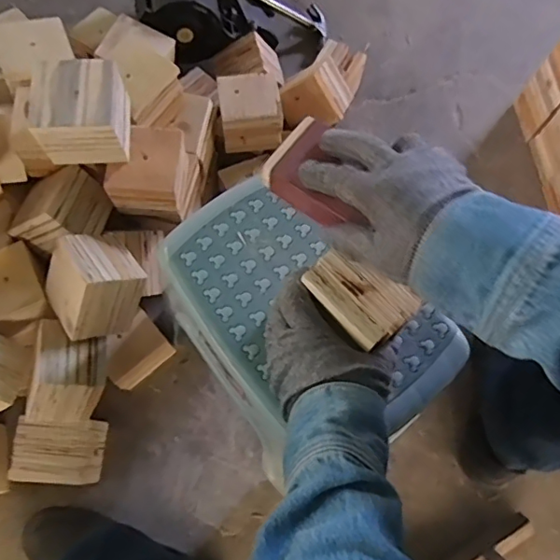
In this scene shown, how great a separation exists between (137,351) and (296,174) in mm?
409

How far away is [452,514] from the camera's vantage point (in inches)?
29.95

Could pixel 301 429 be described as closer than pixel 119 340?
Yes

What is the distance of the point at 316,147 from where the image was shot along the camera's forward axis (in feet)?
1.53

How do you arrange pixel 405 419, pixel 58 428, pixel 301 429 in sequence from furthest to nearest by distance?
pixel 58 428, pixel 405 419, pixel 301 429

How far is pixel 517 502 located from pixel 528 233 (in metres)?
0.56

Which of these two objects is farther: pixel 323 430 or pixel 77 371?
pixel 77 371

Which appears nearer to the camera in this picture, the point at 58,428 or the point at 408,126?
the point at 58,428

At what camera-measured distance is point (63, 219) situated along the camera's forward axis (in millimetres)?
678

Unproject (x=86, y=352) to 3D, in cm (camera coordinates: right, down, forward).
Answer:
(-24.3, 9.1, 65.8)

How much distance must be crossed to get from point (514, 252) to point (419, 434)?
0.53 metres

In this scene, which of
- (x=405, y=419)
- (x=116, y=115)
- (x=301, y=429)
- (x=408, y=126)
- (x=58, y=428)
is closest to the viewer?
(x=301, y=429)

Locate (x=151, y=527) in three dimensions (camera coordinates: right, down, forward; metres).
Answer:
(-0.185, 0.357, 0.755)

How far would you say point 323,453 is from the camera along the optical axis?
36.3 centimetres

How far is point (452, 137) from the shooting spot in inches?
40.88

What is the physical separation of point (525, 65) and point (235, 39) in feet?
1.93

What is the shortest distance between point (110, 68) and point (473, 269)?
498mm

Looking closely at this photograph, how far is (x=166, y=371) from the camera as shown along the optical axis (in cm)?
82.0

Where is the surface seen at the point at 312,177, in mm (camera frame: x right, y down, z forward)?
(27, -85, 435)

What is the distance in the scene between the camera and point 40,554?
2.313 ft

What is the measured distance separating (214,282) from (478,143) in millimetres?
728

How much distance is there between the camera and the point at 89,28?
0.94 meters

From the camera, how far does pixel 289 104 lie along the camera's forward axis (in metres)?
0.88
